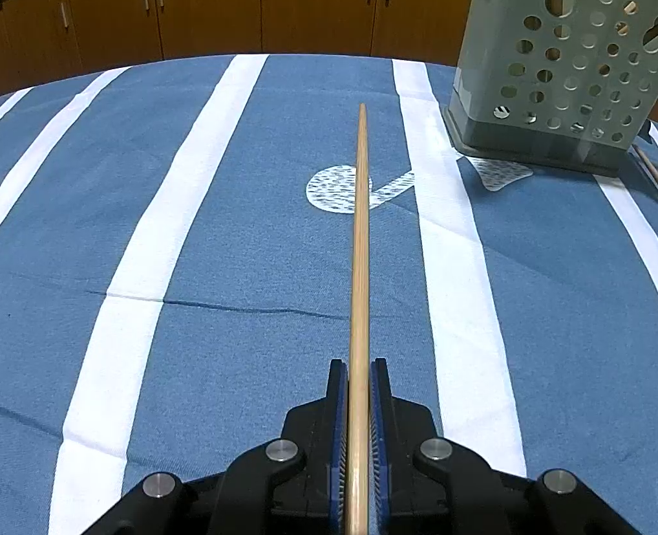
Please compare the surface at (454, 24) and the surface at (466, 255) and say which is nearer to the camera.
surface at (466, 255)
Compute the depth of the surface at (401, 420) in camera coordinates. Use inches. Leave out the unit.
3.4
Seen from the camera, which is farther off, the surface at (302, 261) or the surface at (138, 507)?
surface at (302, 261)
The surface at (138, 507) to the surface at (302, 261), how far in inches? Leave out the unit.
4.7
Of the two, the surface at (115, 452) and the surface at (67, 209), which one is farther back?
surface at (67, 209)
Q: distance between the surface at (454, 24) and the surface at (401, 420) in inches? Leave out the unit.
55.8
